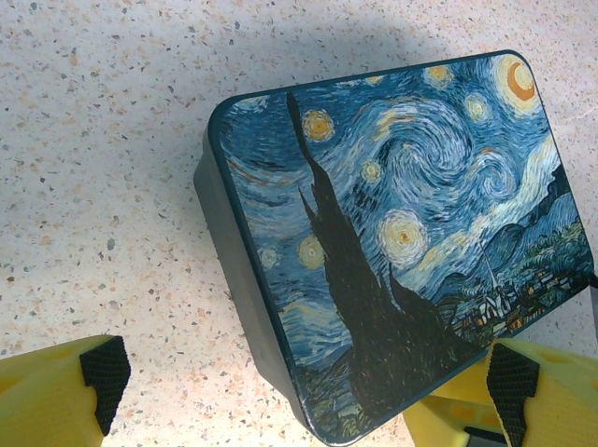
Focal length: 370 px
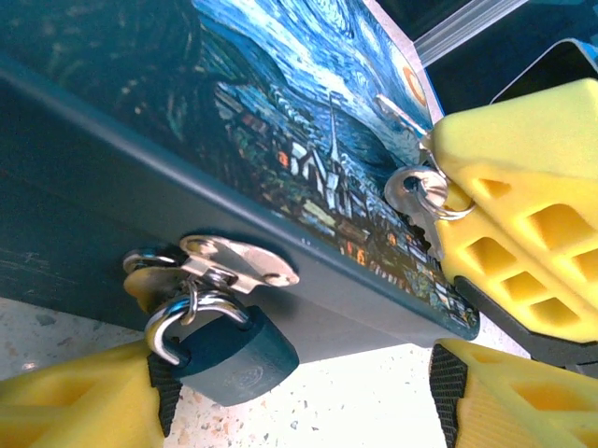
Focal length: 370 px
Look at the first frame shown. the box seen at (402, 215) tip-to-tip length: 7.1 in
